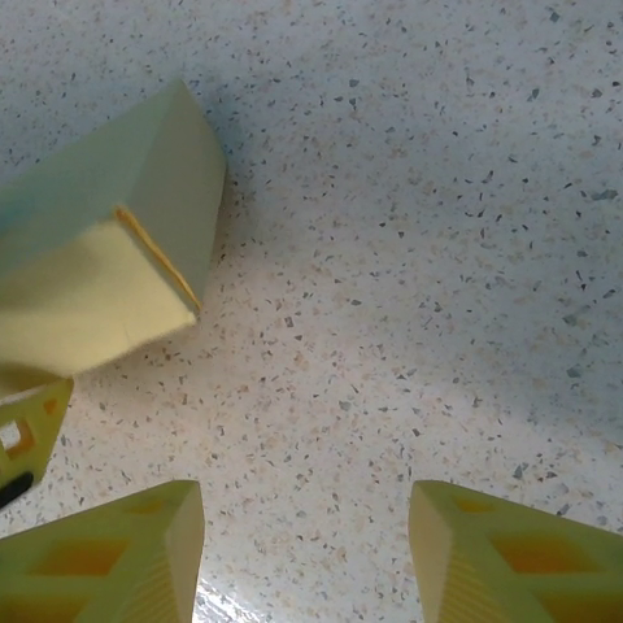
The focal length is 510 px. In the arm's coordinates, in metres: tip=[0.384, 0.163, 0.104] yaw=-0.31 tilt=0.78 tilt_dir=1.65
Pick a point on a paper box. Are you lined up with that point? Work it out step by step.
Paper box: pixel (75, 286)
Going straight down, the gripper lands at: (399, 477)
Gap right in the image ≈ -0.077 m
Gap up in the image ≈ 0.055 m
Image right, in the arm's axes = (cos(yaw), sin(yaw)) = (cos(-0.31), sin(-0.31)) = (0.952, -0.305)
Image up, in the arm's axes = (-sin(yaw), cos(yaw)) = (0.305, 0.952)
Move = gap right * image right + gap up * image up = -0.077 * (0.952, -0.305) + 0.055 * (0.305, 0.952) = (-0.057, 0.076) m
Target = tip + move = (0.384, 0.163) + (-0.057, 0.076) = (0.327, 0.239) m
Length of the move = sqrt((-0.057)^2 + 0.076^2) = 0.095 m
Lined up (within 0.02 m)? 0.095 >= 0.02, so no
